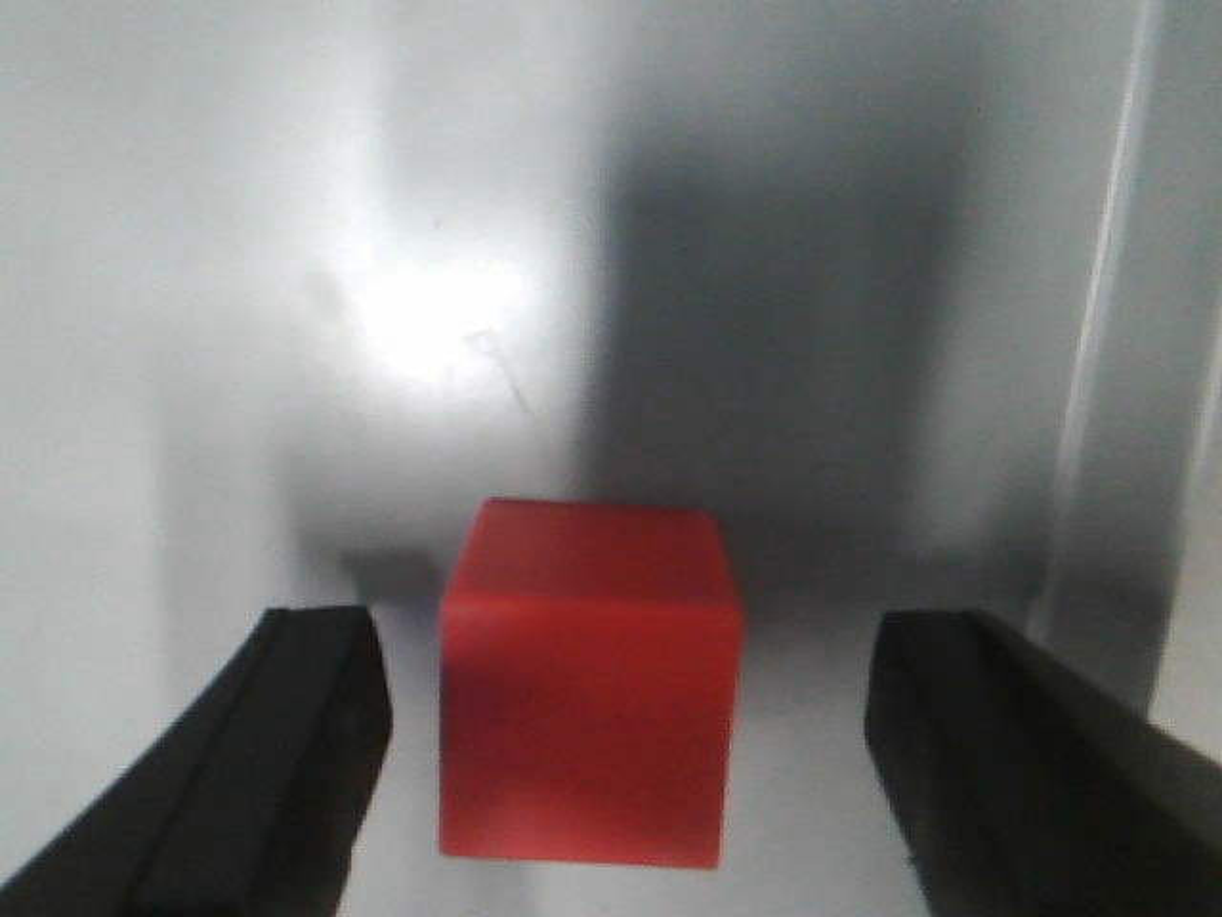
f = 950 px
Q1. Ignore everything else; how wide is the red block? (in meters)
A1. Around 0.032m.

